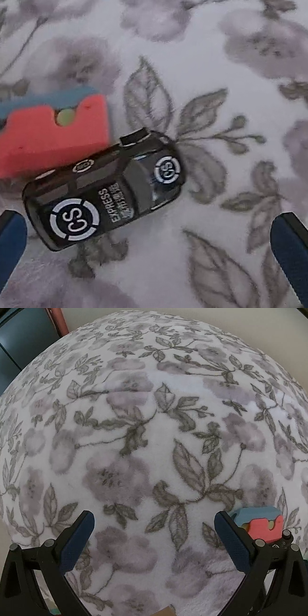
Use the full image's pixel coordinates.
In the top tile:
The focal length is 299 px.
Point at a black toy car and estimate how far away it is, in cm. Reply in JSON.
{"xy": [104, 195], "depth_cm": 10.9}
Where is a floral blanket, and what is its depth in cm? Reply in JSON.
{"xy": [188, 17], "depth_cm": 18.6}
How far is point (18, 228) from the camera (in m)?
0.098
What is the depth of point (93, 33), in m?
0.185
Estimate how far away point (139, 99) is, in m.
0.162
